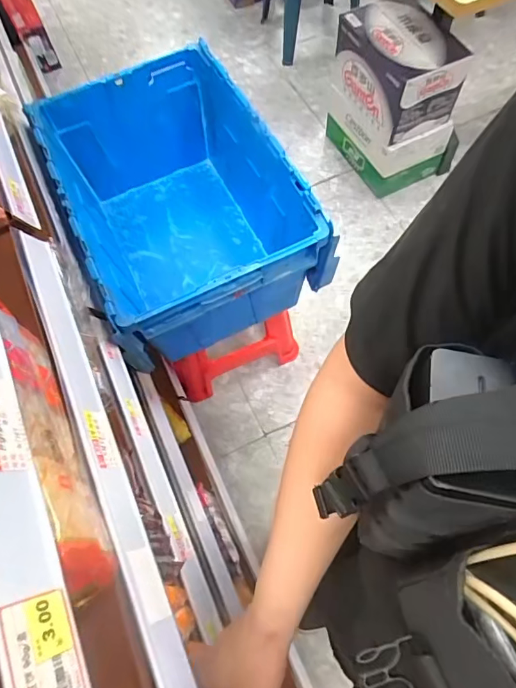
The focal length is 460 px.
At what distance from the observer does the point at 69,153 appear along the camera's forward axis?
1093 mm

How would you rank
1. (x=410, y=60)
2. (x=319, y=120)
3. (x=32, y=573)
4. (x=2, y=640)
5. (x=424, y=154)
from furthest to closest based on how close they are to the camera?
(x=319, y=120) → (x=424, y=154) → (x=410, y=60) → (x=32, y=573) → (x=2, y=640)

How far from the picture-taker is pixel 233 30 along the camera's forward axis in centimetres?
244.1

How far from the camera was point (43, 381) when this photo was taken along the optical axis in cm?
43.5

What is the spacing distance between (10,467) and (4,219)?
0.394 metres

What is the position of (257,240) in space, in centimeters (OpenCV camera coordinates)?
(-0.1, -25.7, 114.9)

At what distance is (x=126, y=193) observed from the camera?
123.4cm

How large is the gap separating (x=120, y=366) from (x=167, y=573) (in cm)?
32.7

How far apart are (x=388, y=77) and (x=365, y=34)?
0.162m

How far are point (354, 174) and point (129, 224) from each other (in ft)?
3.423

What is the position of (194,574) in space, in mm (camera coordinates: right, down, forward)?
(-85, 313, 627)

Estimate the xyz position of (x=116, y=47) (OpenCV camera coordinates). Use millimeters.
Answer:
(-717, -1507, 2349)

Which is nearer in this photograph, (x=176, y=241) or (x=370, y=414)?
(x=370, y=414)

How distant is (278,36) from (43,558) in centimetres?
268.5

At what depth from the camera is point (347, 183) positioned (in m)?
1.872

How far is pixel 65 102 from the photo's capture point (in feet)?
3.353

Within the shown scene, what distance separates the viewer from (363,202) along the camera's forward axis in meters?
1.851

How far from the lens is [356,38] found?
150.0cm

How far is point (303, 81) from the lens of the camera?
2.060 meters

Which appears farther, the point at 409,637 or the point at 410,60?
the point at 410,60

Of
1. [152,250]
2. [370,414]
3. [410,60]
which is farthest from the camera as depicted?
[410,60]

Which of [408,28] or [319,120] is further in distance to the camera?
[319,120]

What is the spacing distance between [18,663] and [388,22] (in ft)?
5.858
